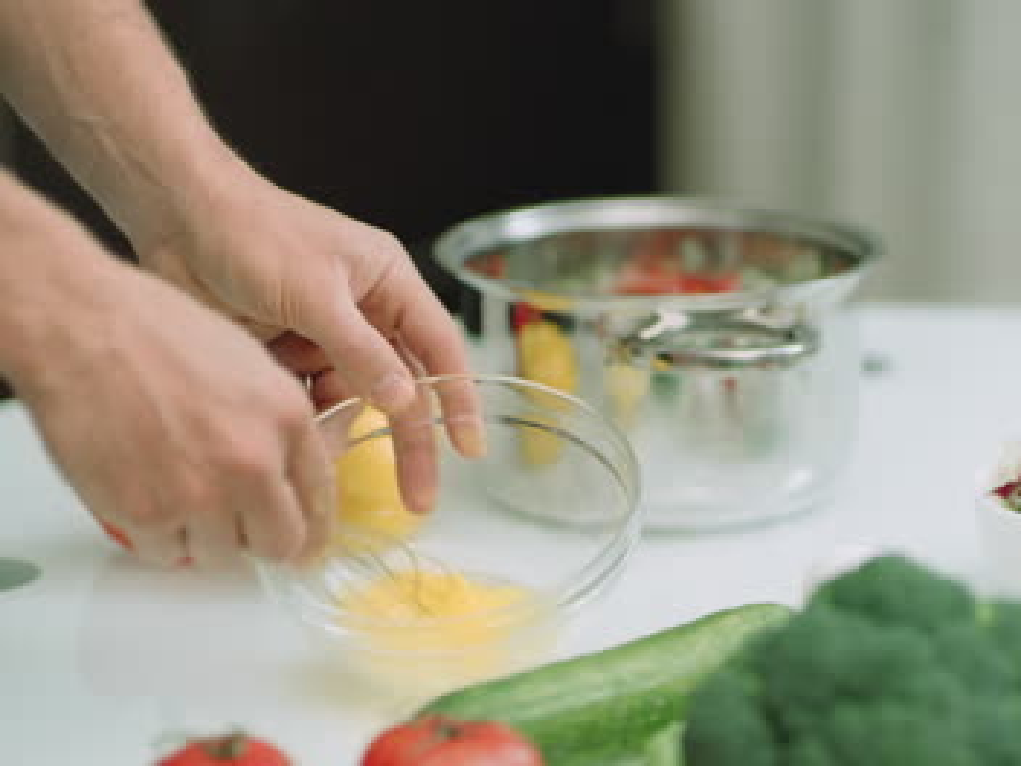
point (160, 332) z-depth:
96.5 cm
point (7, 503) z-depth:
129.4 cm
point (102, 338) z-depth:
95.7 cm
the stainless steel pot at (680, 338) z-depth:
120.5 cm
